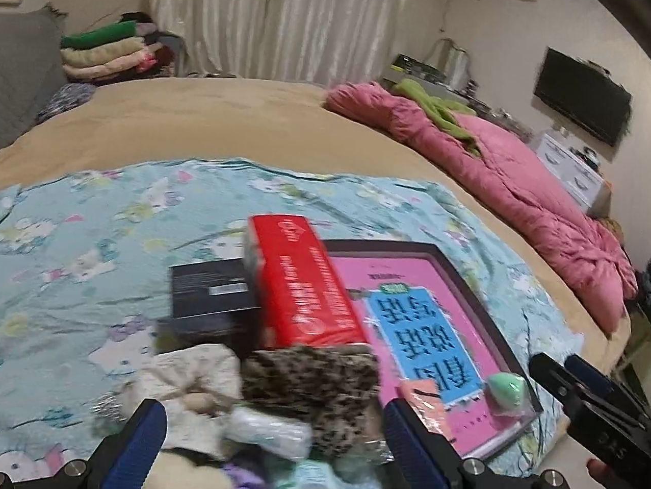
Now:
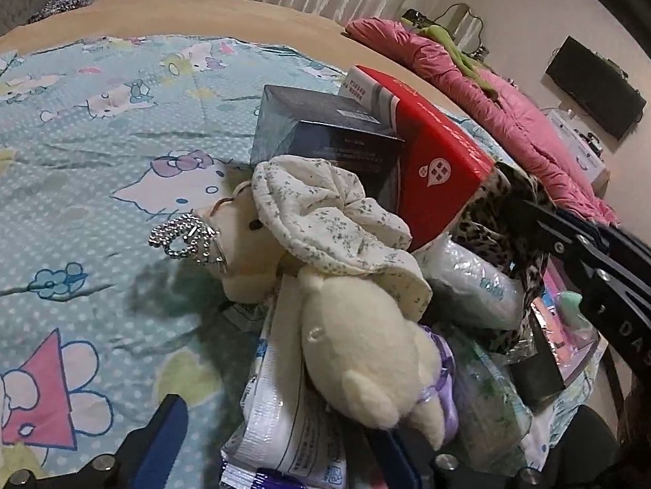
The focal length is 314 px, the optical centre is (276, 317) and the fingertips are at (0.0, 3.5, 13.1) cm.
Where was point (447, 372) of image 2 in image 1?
out of view
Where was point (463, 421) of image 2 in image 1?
out of view
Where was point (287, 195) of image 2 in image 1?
[147, 392]
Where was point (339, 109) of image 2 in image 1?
[214, 286]
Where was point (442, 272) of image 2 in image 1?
[232, 431]
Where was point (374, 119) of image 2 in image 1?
[242, 287]
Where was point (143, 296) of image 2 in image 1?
[98, 428]
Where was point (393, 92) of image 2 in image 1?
[264, 252]
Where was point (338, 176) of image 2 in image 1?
[184, 371]
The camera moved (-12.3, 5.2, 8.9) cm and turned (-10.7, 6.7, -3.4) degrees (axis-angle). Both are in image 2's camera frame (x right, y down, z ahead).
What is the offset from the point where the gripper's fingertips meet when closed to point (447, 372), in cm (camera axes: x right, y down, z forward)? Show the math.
Same point in image 1: out of view, so can't triangulate
Estimated depth ≈ 11.3 cm
Right of the camera ≈ 7.0 cm
Down from the camera ≈ 2.3 cm
Offset = (right, down, depth) − fingertips = (7.0, 2.3, 11.3) − (0.0, 3.5, 13.1) = (7.0, -1.2, -1.8) cm
Would closing now pinch that exact spot? no
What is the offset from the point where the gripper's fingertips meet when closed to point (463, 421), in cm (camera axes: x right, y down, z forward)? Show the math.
Same point in image 1: out of view, so can't triangulate
Estimated depth ≈ 12.4 cm
Right of the camera ≈ 8.8 cm
Down from the camera ≈ 4.9 cm
Offset = (right, down, depth) − fingertips = (8.8, 4.9, 12.4) − (0.0, 3.5, 13.1) = (8.8, 1.4, -0.7) cm
Would closing now pinch that exact spot? no
